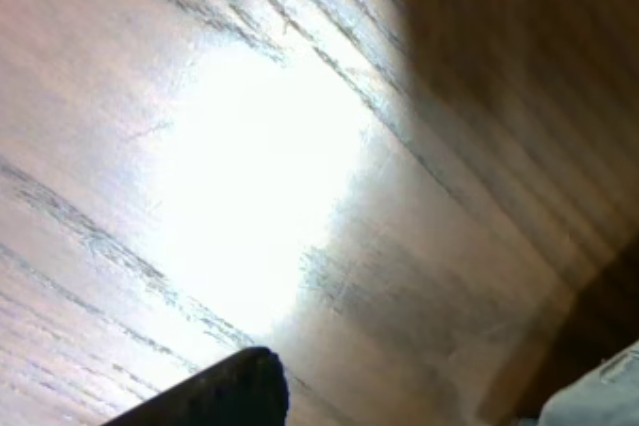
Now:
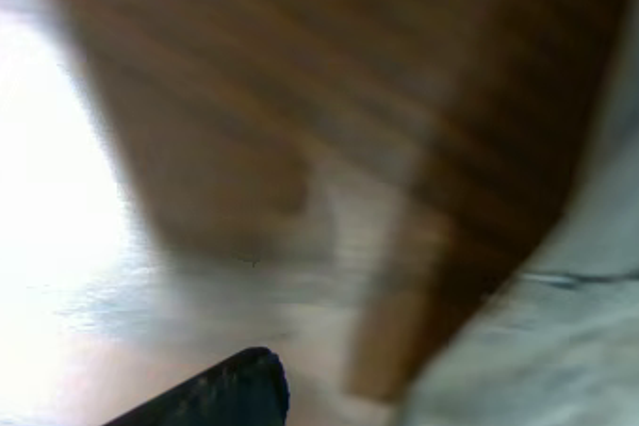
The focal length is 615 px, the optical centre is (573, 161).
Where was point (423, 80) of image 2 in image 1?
[591, 204]
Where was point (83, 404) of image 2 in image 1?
[314, 370]
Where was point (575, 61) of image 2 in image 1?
out of view
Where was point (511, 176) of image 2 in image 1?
[631, 279]
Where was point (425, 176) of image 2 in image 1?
[574, 266]
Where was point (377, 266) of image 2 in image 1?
[525, 322]
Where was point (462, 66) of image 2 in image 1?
[618, 200]
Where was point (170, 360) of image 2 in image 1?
[374, 354]
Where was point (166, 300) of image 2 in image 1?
[389, 312]
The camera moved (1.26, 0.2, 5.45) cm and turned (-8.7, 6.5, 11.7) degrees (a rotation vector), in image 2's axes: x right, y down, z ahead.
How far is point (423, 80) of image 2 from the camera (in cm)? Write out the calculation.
Match in image 1: (591, 204)
Lens distortion: small
Without the rotation = (591, 204) rotated by (8.7, -6.5, -11.7) degrees = (520, 114)
Parallax in x = 520 - 423 = 97 px
Pixels from centre = 520 - 573 = -53 px
Depth = (focal length * move right - pixels from centre * move ahead) / parallax = (615 * 1.26 - (-53) * 5.45) / 97 = (774.9 - (-288.85)) / 97 = 1063.75 / 97 = 11.0 cm
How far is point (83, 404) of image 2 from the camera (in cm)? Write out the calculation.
Match in image 1: (314, 370)
Lens distortion: too large to triangulate
Depth: about 11.7 cm
